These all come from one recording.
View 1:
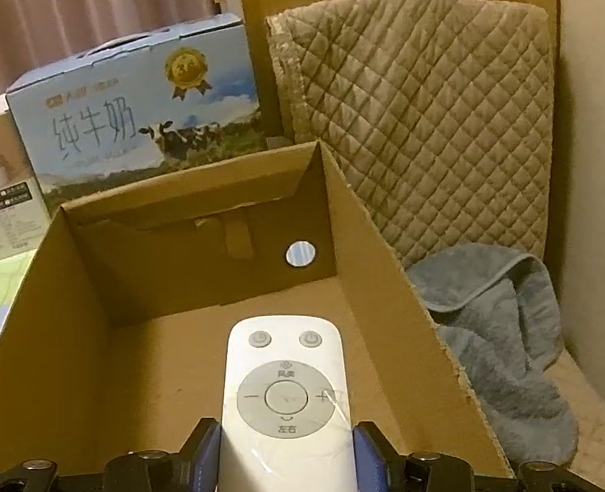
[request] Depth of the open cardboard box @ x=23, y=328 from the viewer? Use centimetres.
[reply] 27.6 centimeters
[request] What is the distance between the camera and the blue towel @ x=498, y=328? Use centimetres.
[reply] 70.0 centimeters
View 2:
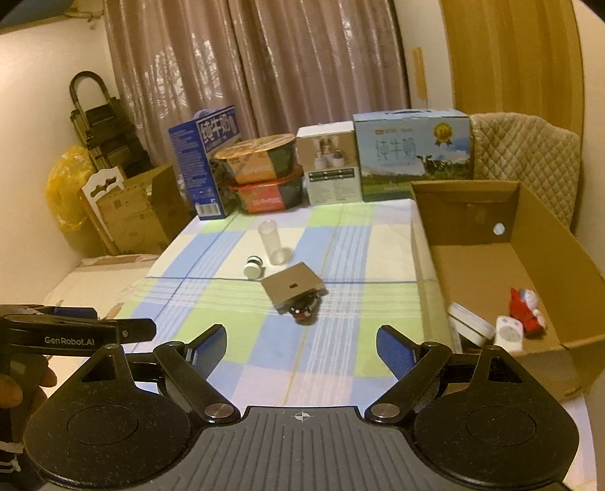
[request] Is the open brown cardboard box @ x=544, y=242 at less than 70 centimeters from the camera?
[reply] Yes
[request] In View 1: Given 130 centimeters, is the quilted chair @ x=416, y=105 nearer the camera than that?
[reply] Yes
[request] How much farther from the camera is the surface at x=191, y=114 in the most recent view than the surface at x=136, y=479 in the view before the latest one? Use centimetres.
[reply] 146.9 centimeters
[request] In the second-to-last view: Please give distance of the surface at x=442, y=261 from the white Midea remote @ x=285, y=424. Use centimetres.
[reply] 67.9 centimeters
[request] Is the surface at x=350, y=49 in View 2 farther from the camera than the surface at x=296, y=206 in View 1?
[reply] Yes
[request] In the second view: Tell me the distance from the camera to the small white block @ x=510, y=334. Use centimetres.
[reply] 27.9 centimeters
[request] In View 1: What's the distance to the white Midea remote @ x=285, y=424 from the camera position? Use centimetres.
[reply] 13.7 centimeters
